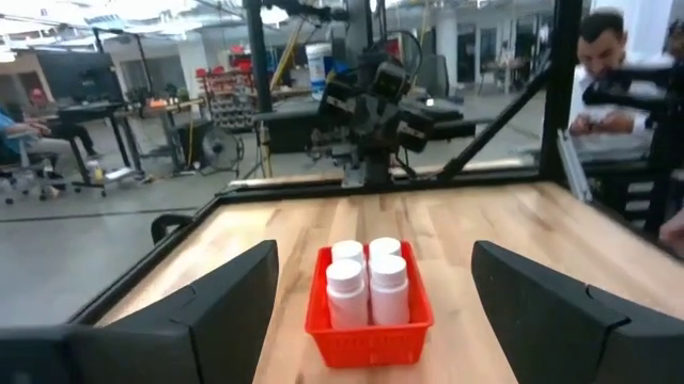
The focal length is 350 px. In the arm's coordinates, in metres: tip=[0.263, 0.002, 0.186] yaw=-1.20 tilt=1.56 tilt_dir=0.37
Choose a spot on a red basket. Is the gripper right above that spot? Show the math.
Red basket: pixel (371, 346)
Going straight down, the gripper lands: below the picture
Offset right in the picture ≈ -0.002 m
Offset up in the picture ≈ 0.160 m
Picture right, in the arm's axes = (cos(yaw), sin(yaw)) = (cos(-1.20), sin(-1.20)) = (0.362, -0.932)
Picture up, in the arm's axes = (-sin(yaw), cos(yaw)) = (0.932, 0.362)
Move = offset right × picture right + offset up × picture up = -0.002 × (0.362, -0.932) + 0.160 × (0.932, 0.362) = (0.148, 0.060) m
Target = tip + move = (0.263, 0.002) + (0.148, 0.060) = (0.411, 0.062) m
Distance to move = √(0.148² + 0.060²) = 0.160 m
Lined up (within 0.02 m)? 0.160 ≥ 0.02, so no
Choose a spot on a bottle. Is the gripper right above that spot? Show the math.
Bottle: pixel (347, 291)
Going straight down, the gripper lands: below the picture
Offset right in the picture ≈ -0.021 m
Offset up in the picture ≈ 0.205 m
Picture right, in the arm's axes = (cos(yaw), sin(yaw)) = (cos(-1.20), sin(-1.20)) = (0.362, -0.932)
Picture up, in the arm's axes = (-sin(yaw), cos(yaw)) = (0.932, 0.362)
Move = offset right × picture right + offset up × picture up = -0.021 × (0.362, -0.932) + 0.205 × (0.932, 0.362) = (0.183, 0.094) m
Target = tip + move = (0.263, 0.002) + (0.183, 0.094) = (0.446, 0.096) m
Distance to move = √(0.183² + 0.094²) = 0.206 m
Lined up (within 0.02 m)? 0.206 ≥ 0.02, so no
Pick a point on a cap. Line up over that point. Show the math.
Cap: pixel (388, 266)
Going straight down, the gripper lands: below the picture
Offset right in the picture ≈ 0.023 m
Offset up in the picture ≈ 0.222 m
Picture right, in the arm's axes = (cos(yaw), sin(yaw)) = (cos(-1.20), sin(-1.20)) = (0.362, -0.932)
Picture up, in the arm's axes = (-sin(yaw), cos(yaw)) = (0.932, 0.362)
Move = offset right × picture right + offset up × picture up = 0.023 × (0.362, -0.932) + 0.222 × (0.932, 0.362) = (0.215, 0.059) m
Target = tip + move = (0.263, 0.002) + (0.215, 0.059) = (0.478, 0.061) m
Distance to move = √(0.215² + 0.059²) = 0.223 m
Lined up before the move (within 0.02 m)? 0.223 ≥ 0.02, so no
